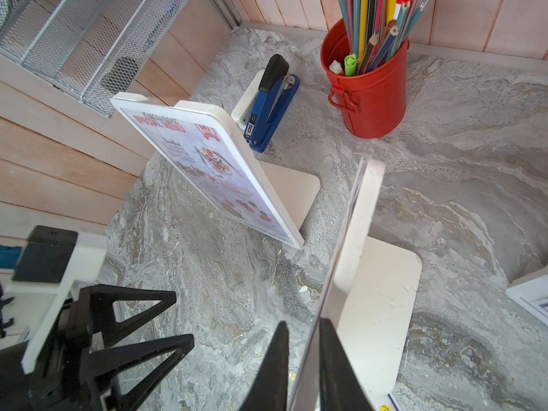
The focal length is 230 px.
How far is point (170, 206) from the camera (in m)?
0.476
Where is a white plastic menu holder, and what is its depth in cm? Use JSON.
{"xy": [263, 194], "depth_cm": 22.9}
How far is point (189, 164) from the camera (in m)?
0.266
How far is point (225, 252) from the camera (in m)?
0.389
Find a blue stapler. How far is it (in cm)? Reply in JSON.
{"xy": [261, 107], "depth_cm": 39.3}
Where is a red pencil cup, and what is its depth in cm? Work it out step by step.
Pixel: (370, 95)
Edges: (328, 77), (405, 82)
Size in pixels = sqrt((405 - 328)^2 + (82 - 77)^2) = 77 px
Real size: about 9.5 cm
Depth = focal length * real size / size in pixels = 230 * 9.5 / 77 = 28.4 cm
